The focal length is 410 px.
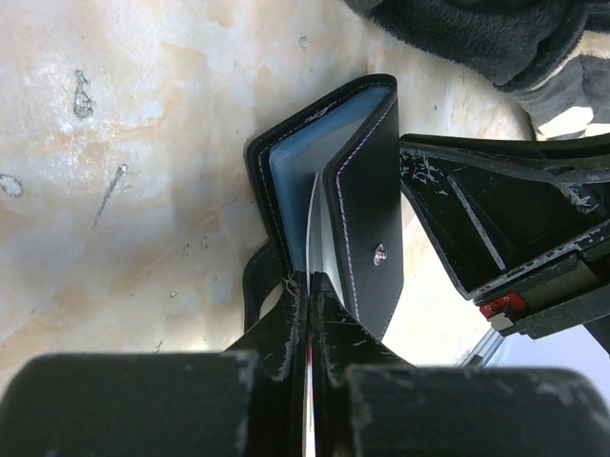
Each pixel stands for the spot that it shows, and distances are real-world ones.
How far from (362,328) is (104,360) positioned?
0.223 feet

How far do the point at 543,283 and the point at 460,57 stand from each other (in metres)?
0.09

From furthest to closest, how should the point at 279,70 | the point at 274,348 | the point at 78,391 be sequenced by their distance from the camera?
the point at 279,70 → the point at 274,348 → the point at 78,391

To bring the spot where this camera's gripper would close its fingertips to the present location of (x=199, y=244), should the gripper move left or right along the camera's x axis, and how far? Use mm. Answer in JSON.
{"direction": "left", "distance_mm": 36}

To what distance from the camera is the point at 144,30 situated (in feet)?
0.34

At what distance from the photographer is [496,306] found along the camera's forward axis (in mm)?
175

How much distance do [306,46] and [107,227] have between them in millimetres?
91

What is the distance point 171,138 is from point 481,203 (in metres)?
0.13

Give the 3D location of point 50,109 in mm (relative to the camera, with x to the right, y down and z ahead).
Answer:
(-57, -27, 92)

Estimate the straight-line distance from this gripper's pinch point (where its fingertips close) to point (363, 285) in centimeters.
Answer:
2.2

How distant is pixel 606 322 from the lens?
15.2 centimetres

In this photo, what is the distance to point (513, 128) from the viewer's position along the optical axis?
37.5 centimetres

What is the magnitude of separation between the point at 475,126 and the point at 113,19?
0.865 ft

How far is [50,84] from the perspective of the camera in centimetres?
9.1

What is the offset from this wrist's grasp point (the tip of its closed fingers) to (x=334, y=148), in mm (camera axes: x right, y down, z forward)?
(9, -49, 2)

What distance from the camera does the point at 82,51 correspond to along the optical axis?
9.4 cm

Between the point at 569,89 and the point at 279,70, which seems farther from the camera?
the point at 569,89

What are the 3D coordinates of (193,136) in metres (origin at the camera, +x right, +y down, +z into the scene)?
(-0.033, -0.027, 0.122)

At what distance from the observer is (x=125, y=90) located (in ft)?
0.34

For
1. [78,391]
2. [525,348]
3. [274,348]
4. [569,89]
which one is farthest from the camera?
[525,348]

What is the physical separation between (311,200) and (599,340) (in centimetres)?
13.1

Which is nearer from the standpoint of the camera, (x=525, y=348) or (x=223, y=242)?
(x=223, y=242)

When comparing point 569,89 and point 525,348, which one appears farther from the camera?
point 525,348

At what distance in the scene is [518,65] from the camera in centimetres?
15.3

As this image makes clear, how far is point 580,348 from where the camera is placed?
0.67m

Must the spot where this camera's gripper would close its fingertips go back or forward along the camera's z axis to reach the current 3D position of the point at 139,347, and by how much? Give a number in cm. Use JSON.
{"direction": "back", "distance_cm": 1.9}

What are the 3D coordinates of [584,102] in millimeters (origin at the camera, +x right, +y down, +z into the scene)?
(204, -92, 295)
